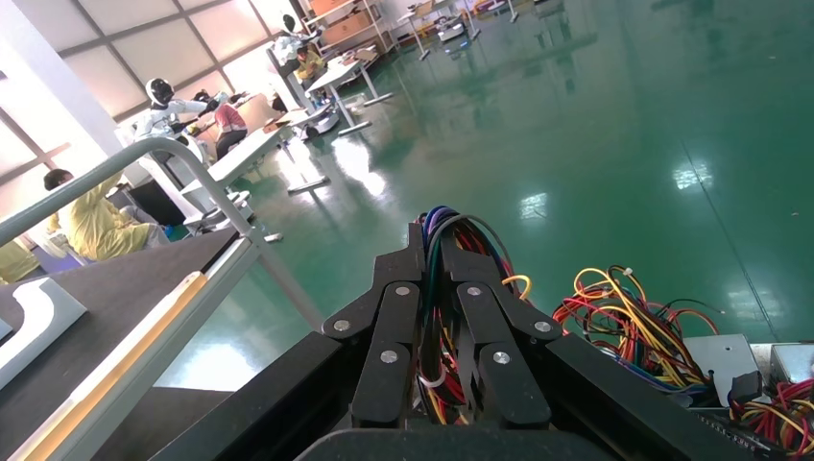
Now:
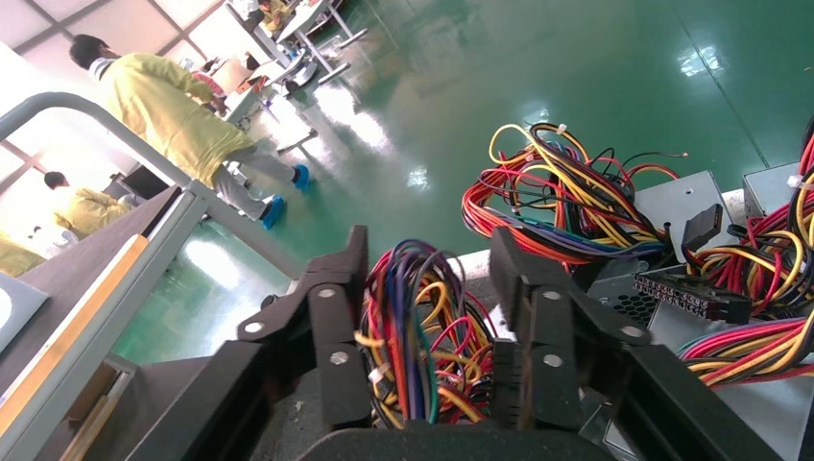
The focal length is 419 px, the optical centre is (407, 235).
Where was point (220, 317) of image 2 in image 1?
[203, 347]
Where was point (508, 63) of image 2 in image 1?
[522, 153]
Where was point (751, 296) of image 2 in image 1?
[784, 446]
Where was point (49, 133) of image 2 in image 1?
[69, 134]
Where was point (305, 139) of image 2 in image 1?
[317, 185]
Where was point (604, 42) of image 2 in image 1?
[613, 152]
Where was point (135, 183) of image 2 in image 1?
[140, 197]
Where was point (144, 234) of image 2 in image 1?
[202, 271]
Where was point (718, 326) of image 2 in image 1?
out of view
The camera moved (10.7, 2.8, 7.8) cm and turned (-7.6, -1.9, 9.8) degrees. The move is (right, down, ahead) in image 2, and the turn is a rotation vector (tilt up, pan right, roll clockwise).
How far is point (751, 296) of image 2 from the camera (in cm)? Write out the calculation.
In image 1: (784, 446)
Lens distortion: small
Corrected for the turn = (784, 446) rotated by (7.6, 1.9, -9.8) degrees = (817, 320)
Parallax in x = 817 - 751 = 66 px
Pixels from centre = 817 - 407 = 410 px
Depth = (focal length * move right - pixels from centre * move ahead) / parallax = (419 * 10.7 - 410 * 7.8) / 66 = (4483.3 - 3198) / 66 = 1285.3 / 66 = 19.5 cm
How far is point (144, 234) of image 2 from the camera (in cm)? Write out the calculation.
In image 1: (202, 271)
Lens distortion: small
Corrected for the turn = (202, 271) rotated by (7.6, 1.9, -9.8) degrees = (225, 248)
Parallax in x = 225 - 144 = 81 px
Pixels from centre = 225 - 407 = -182 px
Depth = (focal length * move right - pixels from centre * move ahead) / parallax = (419 * 10.7 - (-182) * 7.8) / 81 = (4483.3 - (-1419.6)) / 81 = 5902.9 / 81 = 72.9 cm
